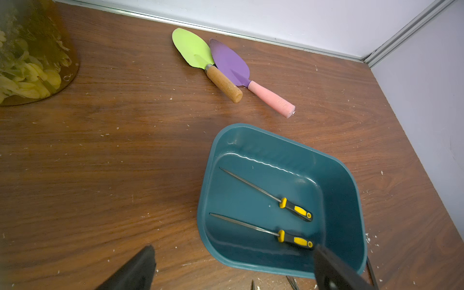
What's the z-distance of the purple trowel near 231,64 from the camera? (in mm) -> The purple trowel near 231,64 sits about 340 millimetres away.
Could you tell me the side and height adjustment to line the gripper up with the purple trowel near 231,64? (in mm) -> Needs 2 millimetres to the left and 96 millimetres up to point at the purple trowel near 231,64.
